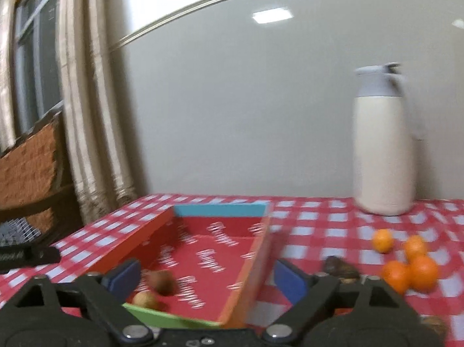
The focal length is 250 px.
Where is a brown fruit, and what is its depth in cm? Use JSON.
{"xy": [162, 282], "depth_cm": 27.2}
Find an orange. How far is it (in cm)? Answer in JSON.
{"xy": [382, 238], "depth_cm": 25.8}
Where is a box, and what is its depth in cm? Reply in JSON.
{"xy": [213, 247], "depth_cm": 37.0}
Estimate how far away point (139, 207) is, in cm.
62.3
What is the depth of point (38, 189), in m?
0.89
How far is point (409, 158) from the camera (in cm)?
30.7
